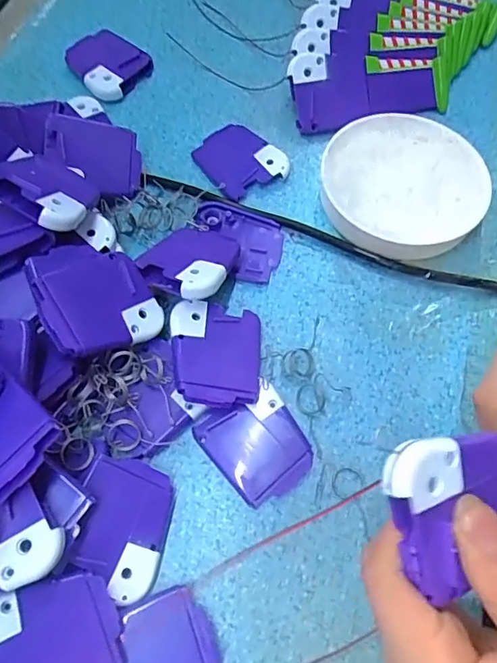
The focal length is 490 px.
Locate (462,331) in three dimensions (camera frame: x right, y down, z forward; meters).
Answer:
(0.132, 0.000, 0.302)

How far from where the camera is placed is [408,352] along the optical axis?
29.7cm

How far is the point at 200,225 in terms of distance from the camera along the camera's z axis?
0.324 m

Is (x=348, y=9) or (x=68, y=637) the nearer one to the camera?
(x=68, y=637)

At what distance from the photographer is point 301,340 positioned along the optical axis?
0.301 m

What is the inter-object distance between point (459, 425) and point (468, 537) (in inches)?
4.94

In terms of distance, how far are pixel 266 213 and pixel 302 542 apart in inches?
8.07

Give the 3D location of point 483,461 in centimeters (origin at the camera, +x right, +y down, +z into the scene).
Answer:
(8.5, 4.7, 17.8)

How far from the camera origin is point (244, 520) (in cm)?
25.9

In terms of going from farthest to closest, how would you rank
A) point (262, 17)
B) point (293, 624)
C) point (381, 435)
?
1. point (262, 17)
2. point (381, 435)
3. point (293, 624)

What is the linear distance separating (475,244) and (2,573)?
320mm

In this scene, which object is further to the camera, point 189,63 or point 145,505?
point 189,63

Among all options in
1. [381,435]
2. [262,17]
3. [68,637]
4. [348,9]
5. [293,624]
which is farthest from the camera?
[262,17]

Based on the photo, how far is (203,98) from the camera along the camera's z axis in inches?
14.87

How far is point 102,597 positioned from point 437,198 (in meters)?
0.301

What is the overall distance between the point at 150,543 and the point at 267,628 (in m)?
0.070

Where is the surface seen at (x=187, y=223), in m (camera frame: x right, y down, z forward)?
(-0.040, -0.072, 0.324)

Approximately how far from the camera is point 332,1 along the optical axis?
36.9 centimetres

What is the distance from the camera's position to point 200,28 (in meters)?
0.407

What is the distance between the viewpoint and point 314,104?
34.6cm

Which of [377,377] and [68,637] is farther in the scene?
[377,377]

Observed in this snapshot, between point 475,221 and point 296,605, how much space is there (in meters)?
0.246

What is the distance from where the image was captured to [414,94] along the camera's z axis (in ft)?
1.186
